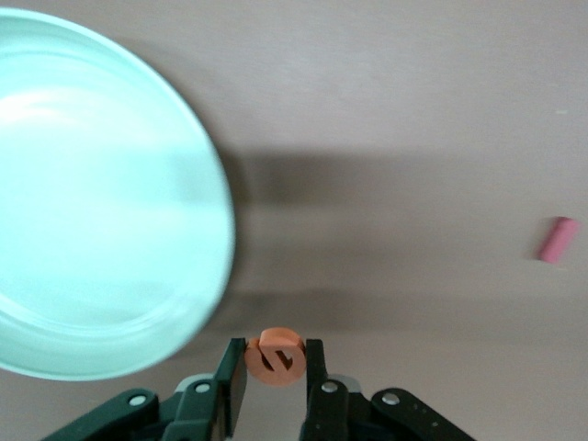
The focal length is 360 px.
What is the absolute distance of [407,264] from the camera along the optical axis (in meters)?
0.216

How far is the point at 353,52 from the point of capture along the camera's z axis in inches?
7.21

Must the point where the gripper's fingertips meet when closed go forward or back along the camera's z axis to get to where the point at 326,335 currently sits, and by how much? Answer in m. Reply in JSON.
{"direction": "forward", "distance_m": 0.065}

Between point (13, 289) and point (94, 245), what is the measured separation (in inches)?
2.37

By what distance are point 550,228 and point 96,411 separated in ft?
0.788

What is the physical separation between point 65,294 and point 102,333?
0.032 metres

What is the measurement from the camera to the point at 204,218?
0.648 ft

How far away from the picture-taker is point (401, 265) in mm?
216

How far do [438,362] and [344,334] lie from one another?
2.63 inches

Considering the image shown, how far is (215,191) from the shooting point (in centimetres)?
18.8

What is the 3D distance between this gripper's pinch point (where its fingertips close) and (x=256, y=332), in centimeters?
6.7

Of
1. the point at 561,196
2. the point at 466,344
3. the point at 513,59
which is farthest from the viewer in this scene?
the point at 466,344

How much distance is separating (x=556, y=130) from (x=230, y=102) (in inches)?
7.02

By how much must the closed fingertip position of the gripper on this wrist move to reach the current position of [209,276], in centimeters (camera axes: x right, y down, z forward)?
(-3.9, -3.3, 3.6)

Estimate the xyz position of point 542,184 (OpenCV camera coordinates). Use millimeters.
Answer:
(140, -23, 201)

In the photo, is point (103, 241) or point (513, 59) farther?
point (103, 241)

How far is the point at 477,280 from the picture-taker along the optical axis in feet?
0.717

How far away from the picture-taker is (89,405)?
0.809 feet

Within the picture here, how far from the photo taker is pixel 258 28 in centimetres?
18.0

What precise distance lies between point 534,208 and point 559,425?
0.538 feet

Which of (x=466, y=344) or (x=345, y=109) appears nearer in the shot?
(x=345, y=109)

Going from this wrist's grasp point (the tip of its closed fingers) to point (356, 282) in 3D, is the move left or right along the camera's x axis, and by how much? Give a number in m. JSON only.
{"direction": "right", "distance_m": 0.047}

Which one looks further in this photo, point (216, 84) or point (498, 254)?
point (498, 254)

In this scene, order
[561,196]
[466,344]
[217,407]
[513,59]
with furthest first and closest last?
[466,344]
[561,196]
[513,59]
[217,407]

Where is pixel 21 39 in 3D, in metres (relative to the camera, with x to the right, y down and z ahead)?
(-0.131, -0.088, 0.168)

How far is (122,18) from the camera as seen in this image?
0.179m

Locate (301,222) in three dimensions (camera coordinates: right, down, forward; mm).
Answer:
(3, -1, 209)
